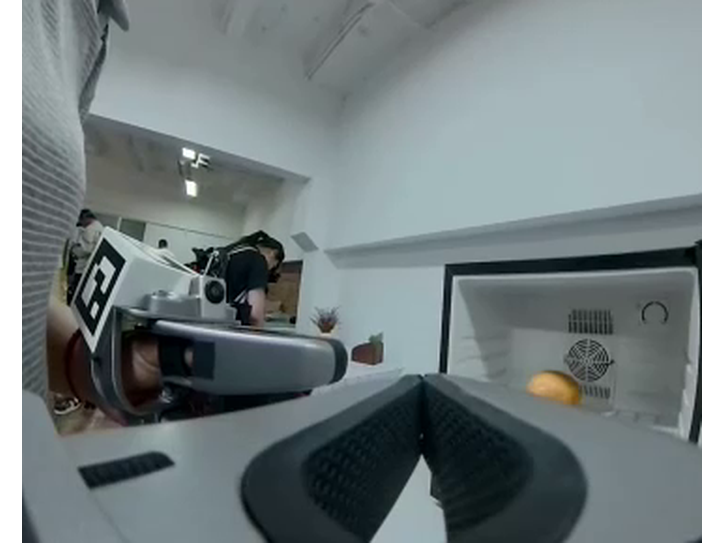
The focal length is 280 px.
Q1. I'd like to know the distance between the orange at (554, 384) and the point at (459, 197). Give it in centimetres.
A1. 109 cm.

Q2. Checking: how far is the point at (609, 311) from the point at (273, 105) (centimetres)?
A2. 268 cm.

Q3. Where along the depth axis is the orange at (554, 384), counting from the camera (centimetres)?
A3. 38 cm.

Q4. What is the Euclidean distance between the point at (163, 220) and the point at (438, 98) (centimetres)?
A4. 444 cm.

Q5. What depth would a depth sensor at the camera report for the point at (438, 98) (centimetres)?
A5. 147 cm.

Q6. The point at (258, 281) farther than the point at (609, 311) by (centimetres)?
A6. 103 cm.

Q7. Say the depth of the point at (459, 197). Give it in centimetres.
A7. 130 cm.

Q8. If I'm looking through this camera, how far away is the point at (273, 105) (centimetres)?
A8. 223 cm.

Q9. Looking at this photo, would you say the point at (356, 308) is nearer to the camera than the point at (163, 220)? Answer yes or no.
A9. Yes.

